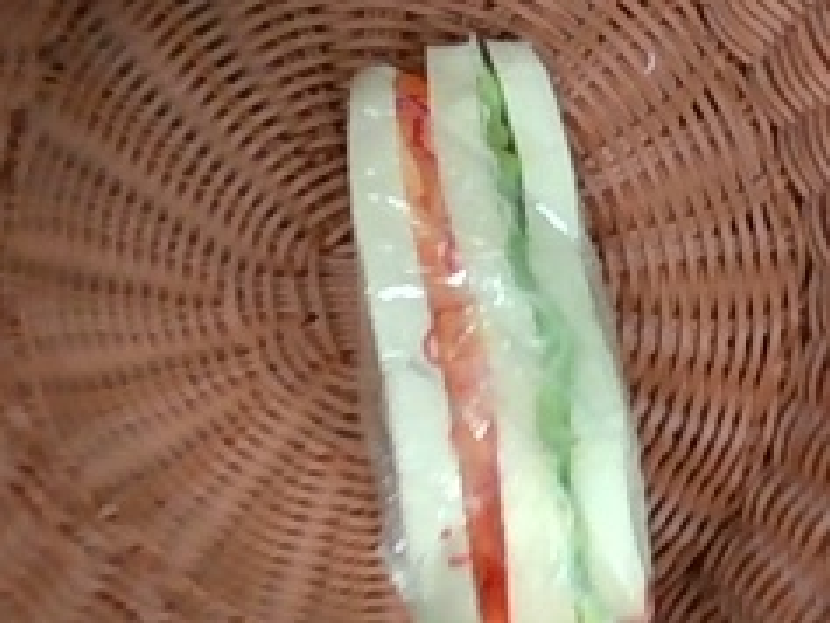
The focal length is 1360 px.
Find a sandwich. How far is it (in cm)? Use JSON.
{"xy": [502, 372], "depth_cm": 27.4}
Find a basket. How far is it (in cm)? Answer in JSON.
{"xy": [68, 134], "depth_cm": 35.8}
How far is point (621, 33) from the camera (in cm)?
34.0
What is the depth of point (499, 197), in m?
0.299
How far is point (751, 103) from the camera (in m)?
0.343
